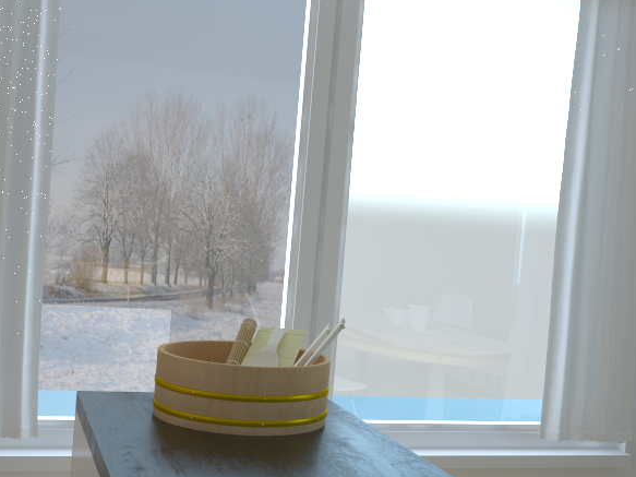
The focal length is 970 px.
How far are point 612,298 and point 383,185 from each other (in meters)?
1.01

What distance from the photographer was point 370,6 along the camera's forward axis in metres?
3.61

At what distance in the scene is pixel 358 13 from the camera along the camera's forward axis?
3559 mm

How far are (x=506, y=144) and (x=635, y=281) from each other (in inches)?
28.9

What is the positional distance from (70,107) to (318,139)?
0.88m

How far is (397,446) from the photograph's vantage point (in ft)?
6.32

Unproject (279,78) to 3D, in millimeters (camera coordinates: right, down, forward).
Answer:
(-139, -584, 3511)

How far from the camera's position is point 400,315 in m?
3.70

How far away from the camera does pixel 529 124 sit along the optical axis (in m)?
3.84

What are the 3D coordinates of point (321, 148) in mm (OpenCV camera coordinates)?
(12, -328, 3538)

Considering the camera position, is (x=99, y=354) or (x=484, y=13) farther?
(x=484, y=13)

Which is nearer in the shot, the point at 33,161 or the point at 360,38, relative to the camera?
the point at 33,161

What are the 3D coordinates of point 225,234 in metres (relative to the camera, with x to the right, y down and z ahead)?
(-0.33, -0.02, 3.47)

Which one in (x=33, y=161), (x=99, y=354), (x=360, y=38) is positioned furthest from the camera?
(x=360, y=38)

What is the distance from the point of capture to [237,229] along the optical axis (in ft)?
11.4

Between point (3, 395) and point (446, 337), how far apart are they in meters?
1.65

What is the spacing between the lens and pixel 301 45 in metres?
3.53

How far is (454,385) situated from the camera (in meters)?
3.79

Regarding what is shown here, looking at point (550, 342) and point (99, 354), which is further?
point (550, 342)

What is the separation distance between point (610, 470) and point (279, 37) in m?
2.18

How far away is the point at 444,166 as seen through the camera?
12.2 feet

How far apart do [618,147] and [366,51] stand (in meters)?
1.06

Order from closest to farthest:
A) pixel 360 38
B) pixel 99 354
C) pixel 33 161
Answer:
1. pixel 33 161
2. pixel 99 354
3. pixel 360 38
